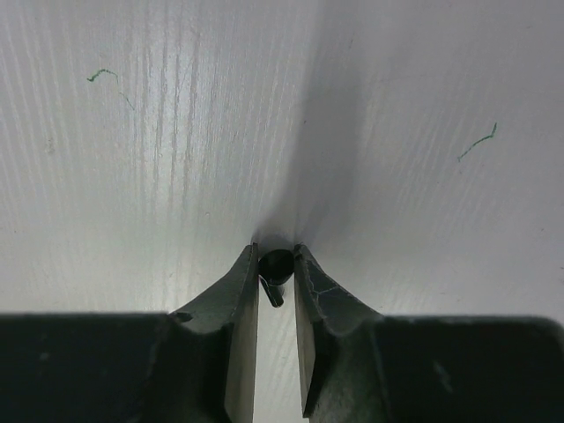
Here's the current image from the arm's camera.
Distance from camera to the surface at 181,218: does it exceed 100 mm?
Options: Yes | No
Yes
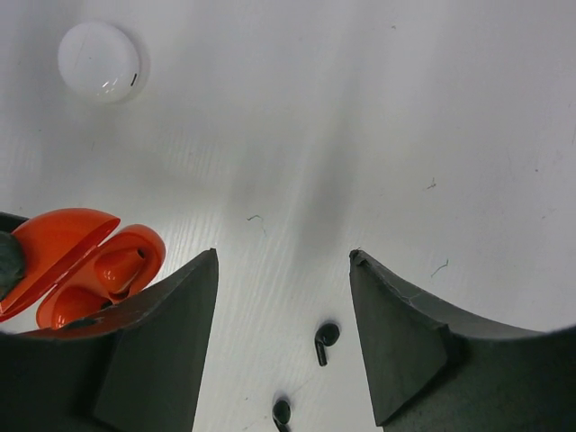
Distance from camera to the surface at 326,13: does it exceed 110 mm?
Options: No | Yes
Yes
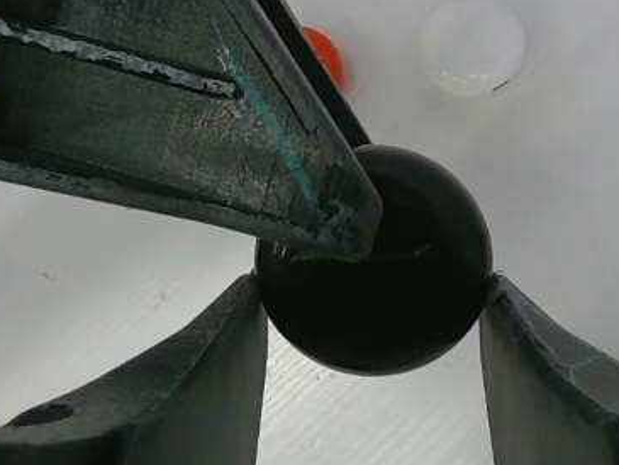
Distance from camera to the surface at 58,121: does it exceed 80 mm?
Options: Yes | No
Yes
